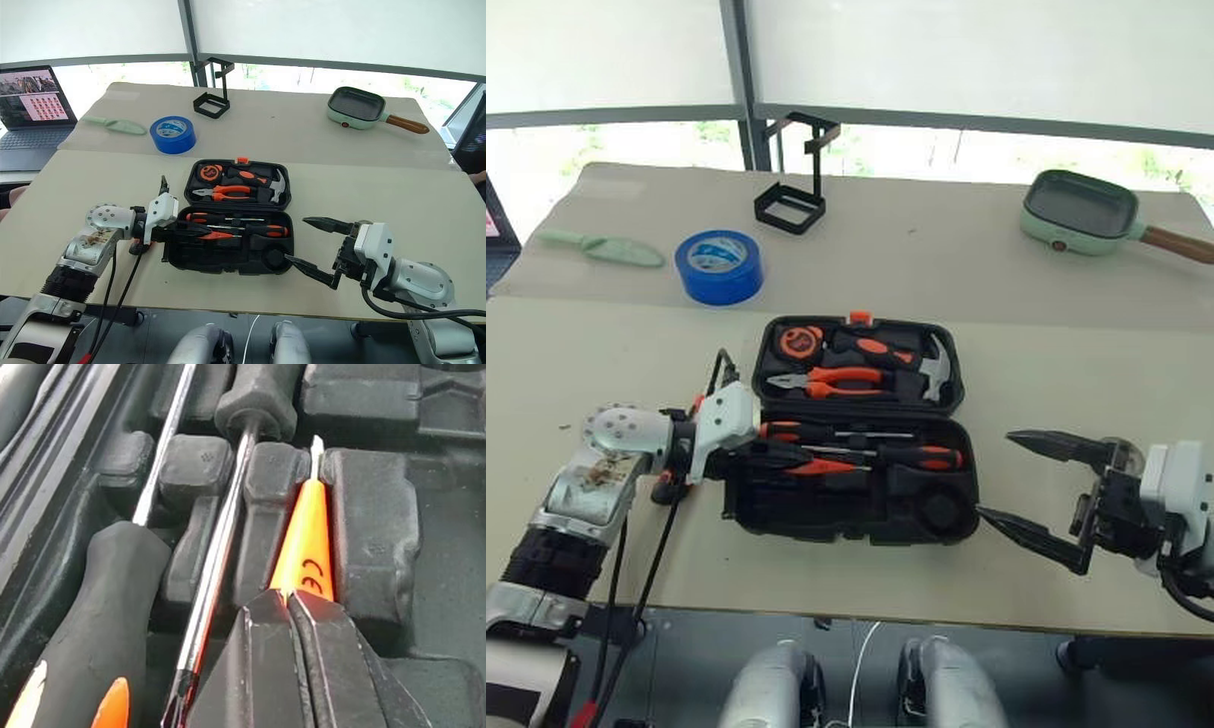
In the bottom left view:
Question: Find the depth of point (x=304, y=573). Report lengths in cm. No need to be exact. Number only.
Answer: 11

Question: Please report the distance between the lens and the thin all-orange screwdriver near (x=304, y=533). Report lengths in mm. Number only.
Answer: 122

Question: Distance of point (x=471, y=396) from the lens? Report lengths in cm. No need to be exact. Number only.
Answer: 17

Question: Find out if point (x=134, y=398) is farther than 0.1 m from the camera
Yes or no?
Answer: yes

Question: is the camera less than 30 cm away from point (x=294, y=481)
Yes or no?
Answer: yes

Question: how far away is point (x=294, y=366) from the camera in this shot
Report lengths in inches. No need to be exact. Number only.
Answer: 7

